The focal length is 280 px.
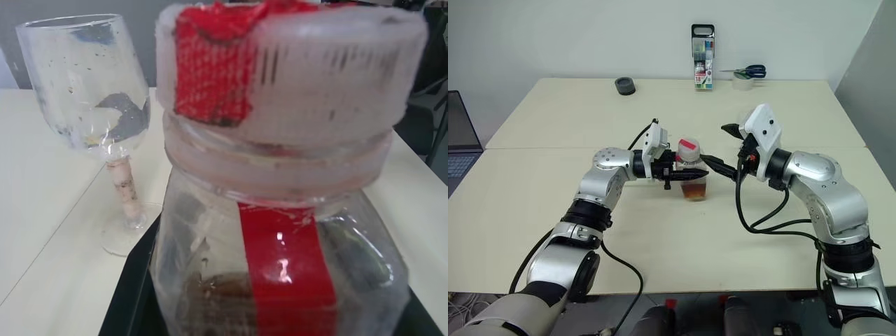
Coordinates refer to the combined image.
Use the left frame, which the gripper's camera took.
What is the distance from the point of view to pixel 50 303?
0.233 metres

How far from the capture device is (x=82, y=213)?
1.057 feet

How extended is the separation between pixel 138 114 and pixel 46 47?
63 mm

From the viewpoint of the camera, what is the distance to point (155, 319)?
0.063m

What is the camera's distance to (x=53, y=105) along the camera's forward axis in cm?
16.7

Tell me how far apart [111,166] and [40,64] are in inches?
3.33

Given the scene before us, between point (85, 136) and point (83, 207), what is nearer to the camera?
point (85, 136)

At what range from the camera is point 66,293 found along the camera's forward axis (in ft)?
0.787

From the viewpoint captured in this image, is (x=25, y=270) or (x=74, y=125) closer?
(x=74, y=125)

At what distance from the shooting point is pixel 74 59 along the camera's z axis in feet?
0.502

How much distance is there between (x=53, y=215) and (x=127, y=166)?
0.549 ft

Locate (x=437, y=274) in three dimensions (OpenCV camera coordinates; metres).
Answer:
(0.179, 0.092, 0.235)

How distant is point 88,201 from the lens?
1.111ft

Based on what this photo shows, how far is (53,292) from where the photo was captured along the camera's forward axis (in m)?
0.241

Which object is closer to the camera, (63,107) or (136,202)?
(63,107)

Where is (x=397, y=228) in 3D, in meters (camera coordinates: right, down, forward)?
(0.169, 0.062, 0.274)

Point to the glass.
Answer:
(98, 105)
